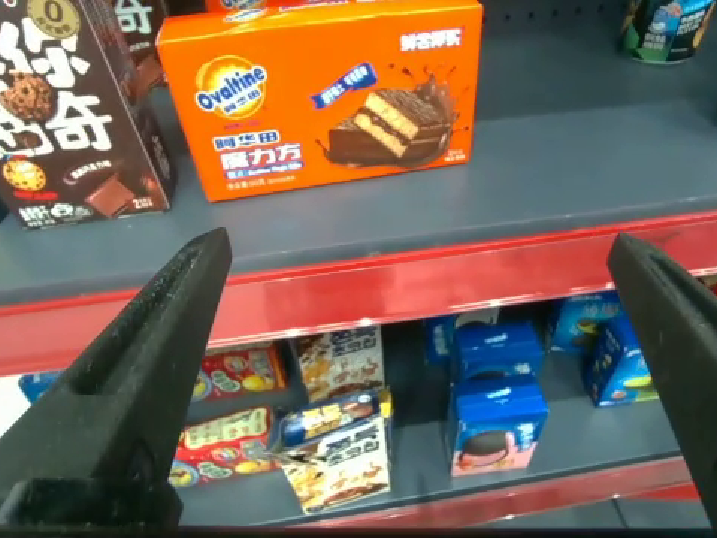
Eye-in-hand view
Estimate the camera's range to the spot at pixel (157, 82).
0.433 m
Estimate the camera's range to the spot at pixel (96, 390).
0.084 m
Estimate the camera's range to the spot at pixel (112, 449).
0.074 m
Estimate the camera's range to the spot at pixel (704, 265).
0.301 m
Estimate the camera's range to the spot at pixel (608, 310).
0.634 m
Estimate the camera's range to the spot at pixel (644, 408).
0.639 m
